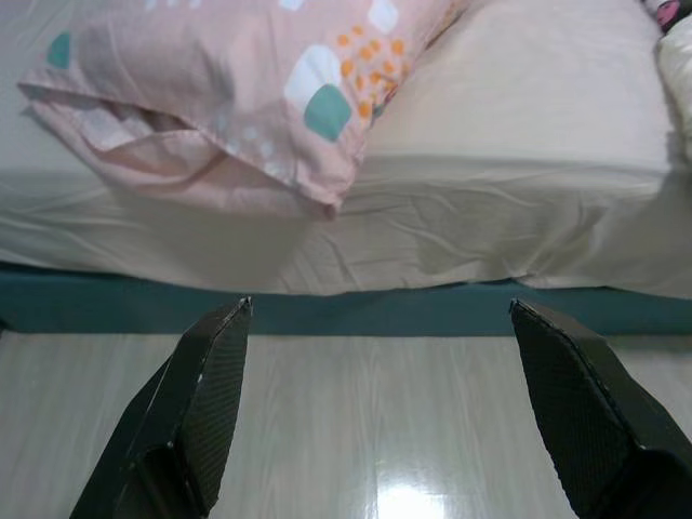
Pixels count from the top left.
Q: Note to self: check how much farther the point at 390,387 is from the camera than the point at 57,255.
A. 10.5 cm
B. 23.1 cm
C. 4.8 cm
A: B.
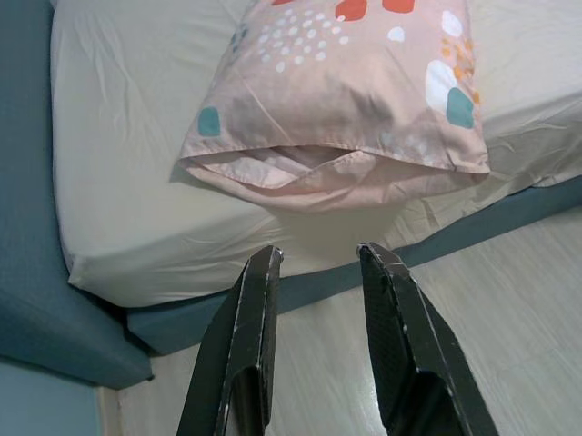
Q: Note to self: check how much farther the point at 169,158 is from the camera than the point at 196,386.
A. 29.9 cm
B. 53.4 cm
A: B.
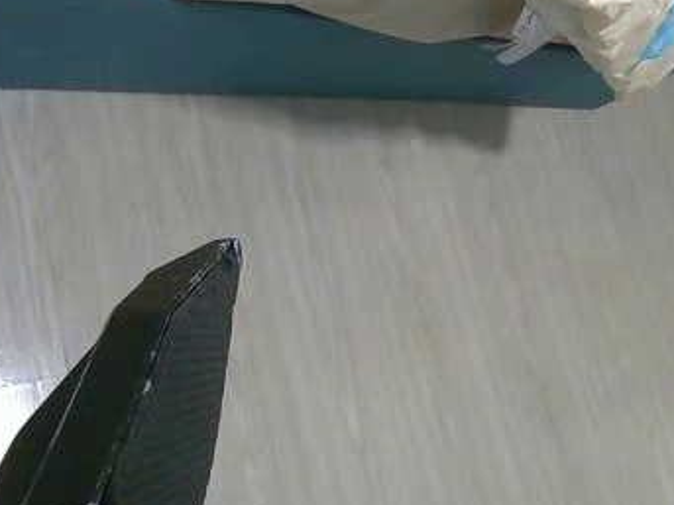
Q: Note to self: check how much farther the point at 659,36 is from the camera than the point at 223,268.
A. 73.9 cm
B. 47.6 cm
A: A.
